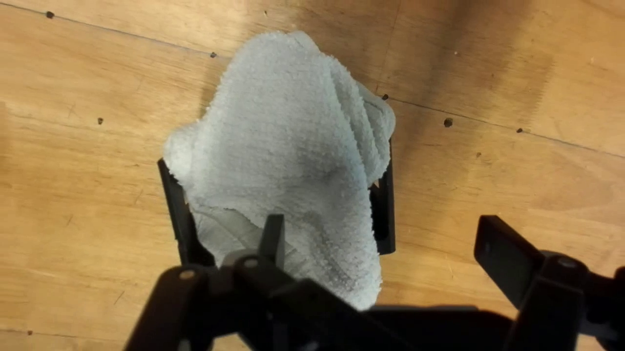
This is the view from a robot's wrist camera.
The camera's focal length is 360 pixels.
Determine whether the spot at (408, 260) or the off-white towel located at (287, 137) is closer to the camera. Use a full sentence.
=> For the spot at (408, 260) versus the off-white towel located at (287, 137), closer to the camera is the off-white towel located at (287, 137).
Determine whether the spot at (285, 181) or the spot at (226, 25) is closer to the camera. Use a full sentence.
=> For the spot at (285, 181) versus the spot at (226, 25), closer to the camera is the spot at (285, 181).
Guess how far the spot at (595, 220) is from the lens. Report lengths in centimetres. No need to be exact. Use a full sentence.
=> The estimated depth of the spot at (595, 220) from the camera is 41 centimeters.
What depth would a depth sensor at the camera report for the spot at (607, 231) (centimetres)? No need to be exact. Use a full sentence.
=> The distance between the lens and the spot at (607, 231) is 41 centimeters.
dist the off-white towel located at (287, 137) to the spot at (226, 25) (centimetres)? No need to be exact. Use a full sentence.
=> The segment joining the off-white towel located at (287, 137) and the spot at (226, 25) has a length of 17 centimeters.
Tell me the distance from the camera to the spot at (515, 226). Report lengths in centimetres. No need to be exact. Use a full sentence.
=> The camera sees the spot at (515, 226) at a depth of 39 centimeters.
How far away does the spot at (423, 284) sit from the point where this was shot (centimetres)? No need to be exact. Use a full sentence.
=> From the viewpoint of this photo, the spot at (423, 284) is 40 centimeters away.
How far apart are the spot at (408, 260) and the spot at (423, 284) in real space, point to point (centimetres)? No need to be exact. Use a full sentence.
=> distance from the spot at (408, 260) to the spot at (423, 284) is roughly 4 centimeters
